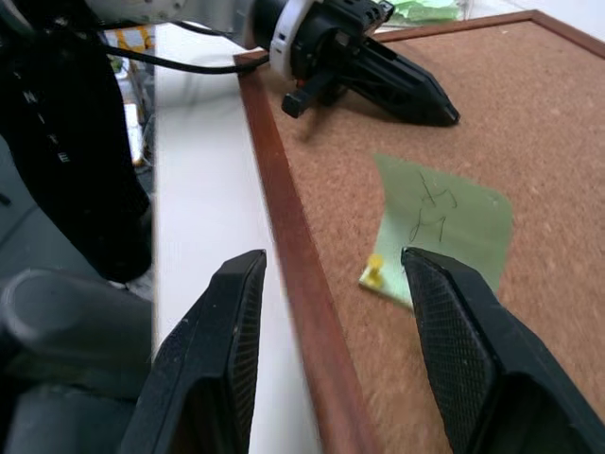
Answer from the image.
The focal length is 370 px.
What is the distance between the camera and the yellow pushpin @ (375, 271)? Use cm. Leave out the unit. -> 15.8
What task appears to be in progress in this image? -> Robotic grippers appear to be pinning a note to a board or removing it.
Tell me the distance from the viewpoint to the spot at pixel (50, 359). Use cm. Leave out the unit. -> 29.2
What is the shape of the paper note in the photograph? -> The note is roughly square, with a curled edge.
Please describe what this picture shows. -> Black gripper fingers are in the foreground near a pale green note pinned to a wood-framed cork board on a white surface, with another robotic gripper visible at the top.
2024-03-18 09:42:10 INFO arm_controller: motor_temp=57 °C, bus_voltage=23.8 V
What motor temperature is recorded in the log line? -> 57 °C
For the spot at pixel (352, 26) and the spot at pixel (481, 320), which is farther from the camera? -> spot at pixel (352, 26)
